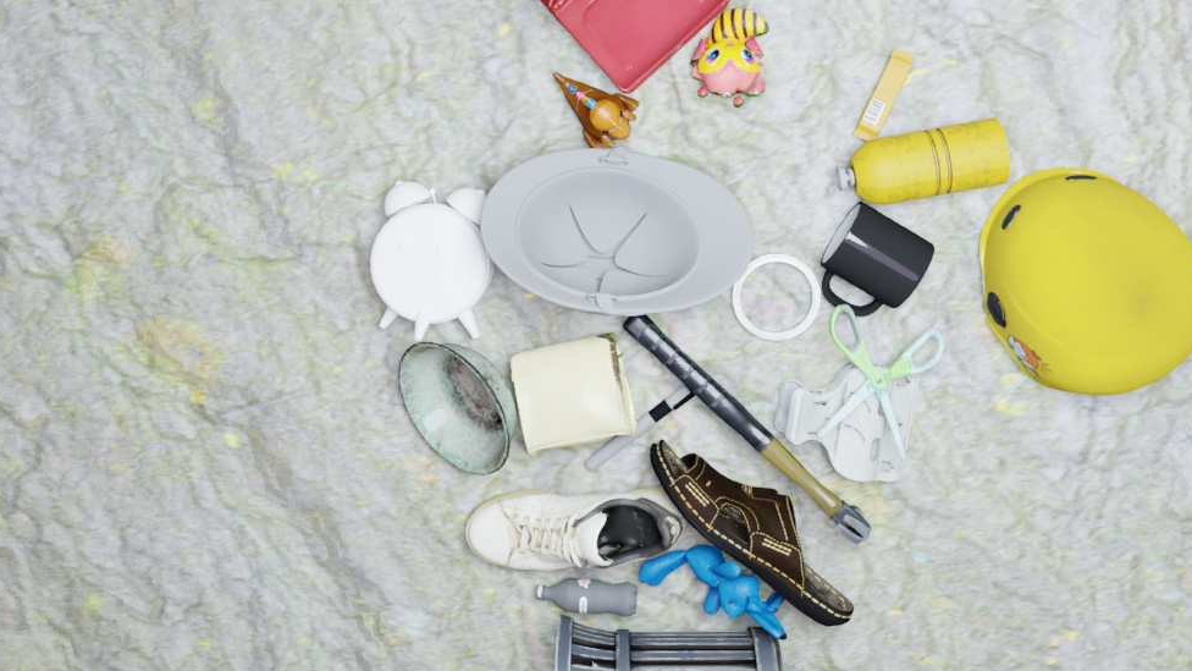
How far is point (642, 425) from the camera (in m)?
1.20
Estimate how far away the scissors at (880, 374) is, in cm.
114.4
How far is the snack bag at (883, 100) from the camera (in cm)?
116.6
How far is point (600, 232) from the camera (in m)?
1.09
